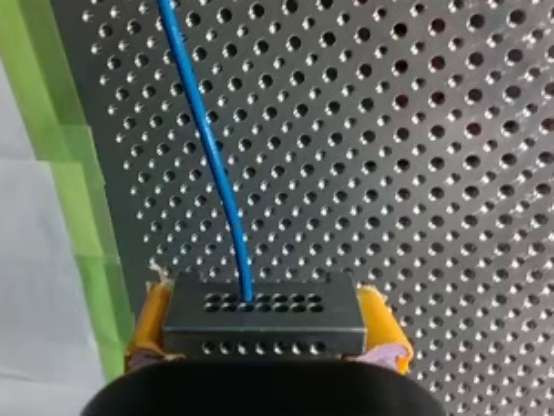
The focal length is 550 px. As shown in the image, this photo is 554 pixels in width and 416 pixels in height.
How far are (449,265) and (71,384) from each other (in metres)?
0.37

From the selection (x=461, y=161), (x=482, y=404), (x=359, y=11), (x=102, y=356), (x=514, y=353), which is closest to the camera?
(x=359, y=11)

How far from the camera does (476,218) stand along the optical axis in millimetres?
356

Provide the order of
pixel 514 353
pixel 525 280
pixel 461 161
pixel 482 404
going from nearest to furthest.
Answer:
pixel 461 161, pixel 525 280, pixel 514 353, pixel 482 404

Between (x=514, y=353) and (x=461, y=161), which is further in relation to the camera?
(x=514, y=353)

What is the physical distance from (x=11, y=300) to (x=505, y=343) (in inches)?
16.44

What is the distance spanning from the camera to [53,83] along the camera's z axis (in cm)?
37.6

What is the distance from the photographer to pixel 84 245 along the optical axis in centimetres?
43.6

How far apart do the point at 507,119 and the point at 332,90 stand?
10.2 cm

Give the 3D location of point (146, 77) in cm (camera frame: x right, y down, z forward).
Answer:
(-8.5, -8.5, 35.9)

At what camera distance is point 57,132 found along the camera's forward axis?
393mm

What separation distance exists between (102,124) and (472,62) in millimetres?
242

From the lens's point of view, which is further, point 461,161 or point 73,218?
point 73,218

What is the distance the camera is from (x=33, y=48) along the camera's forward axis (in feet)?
1.21

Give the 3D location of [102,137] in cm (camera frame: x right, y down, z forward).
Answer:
(-12.3, -5.0, 38.7)

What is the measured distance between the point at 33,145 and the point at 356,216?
242mm

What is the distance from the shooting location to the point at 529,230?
353mm

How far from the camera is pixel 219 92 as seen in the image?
354 mm

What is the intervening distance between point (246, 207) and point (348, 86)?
0.11 metres

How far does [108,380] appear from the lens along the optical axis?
1.654ft

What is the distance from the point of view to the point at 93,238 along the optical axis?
43.0 cm

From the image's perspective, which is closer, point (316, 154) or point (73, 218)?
point (316, 154)

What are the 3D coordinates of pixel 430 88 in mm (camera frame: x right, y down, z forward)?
(89, -69, 326)
